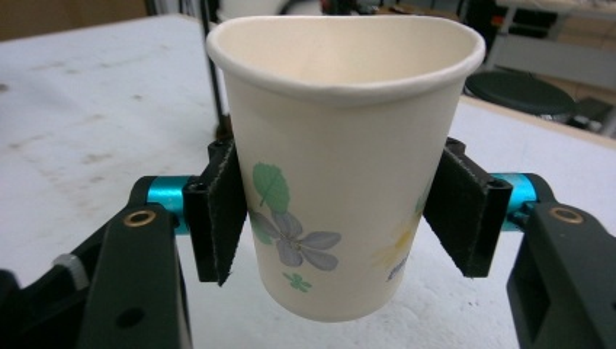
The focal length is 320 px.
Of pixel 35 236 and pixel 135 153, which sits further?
pixel 135 153

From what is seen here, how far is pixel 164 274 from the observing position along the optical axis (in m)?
0.054

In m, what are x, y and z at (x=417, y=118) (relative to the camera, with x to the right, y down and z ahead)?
(0.022, -0.011, 0.062)

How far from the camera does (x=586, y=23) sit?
1614mm

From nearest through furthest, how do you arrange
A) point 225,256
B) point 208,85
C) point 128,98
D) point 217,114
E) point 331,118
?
point 331,118
point 225,256
point 217,114
point 128,98
point 208,85

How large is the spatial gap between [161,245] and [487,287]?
0.614 ft

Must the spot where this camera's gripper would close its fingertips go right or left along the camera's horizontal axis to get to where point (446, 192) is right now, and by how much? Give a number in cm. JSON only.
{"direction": "right", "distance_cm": 3.0}

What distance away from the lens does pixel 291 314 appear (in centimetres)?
16.4

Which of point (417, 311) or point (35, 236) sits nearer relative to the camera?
point (417, 311)

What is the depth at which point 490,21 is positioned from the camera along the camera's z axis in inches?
93.08

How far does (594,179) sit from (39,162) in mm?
460

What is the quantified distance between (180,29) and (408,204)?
61.3cm

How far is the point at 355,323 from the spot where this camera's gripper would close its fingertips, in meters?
0.087

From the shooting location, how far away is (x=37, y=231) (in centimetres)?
19.9

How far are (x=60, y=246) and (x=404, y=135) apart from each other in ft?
0.716

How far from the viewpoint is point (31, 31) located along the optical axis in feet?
4.631

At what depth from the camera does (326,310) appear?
0.094 metres

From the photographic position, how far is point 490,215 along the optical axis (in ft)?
0.240

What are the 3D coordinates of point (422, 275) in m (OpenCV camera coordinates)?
(0.068, 0.060, 0.186)

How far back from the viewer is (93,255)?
68 millimetres

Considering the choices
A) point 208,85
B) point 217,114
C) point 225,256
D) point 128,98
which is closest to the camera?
point 225,256

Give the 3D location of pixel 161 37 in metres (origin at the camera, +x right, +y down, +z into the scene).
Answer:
(-0.244, -0.230, 0.527)

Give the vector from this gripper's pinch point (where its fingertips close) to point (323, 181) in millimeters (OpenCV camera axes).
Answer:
(-6, -5, -45)

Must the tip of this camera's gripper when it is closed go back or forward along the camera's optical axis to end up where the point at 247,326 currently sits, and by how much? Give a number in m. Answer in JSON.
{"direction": "forward", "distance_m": 0.046}

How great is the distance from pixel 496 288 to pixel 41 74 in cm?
51.9

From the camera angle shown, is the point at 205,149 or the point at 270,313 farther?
the point at 205,149

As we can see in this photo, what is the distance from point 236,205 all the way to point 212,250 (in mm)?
15
